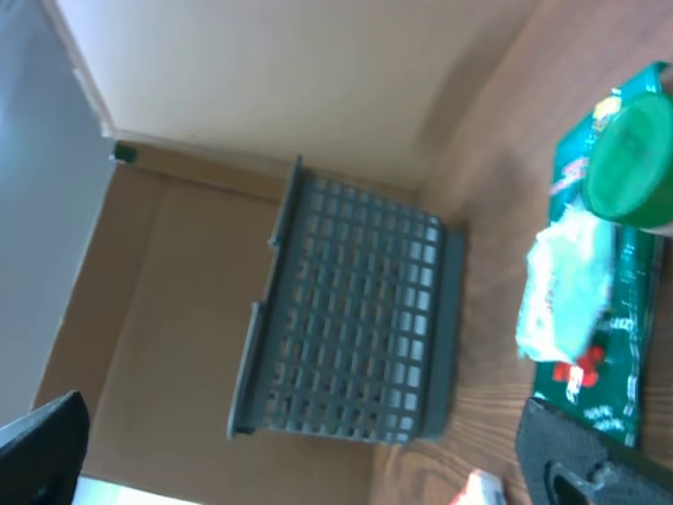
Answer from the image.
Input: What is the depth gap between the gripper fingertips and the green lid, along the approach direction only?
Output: 14 cm
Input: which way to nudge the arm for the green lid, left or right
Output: Right
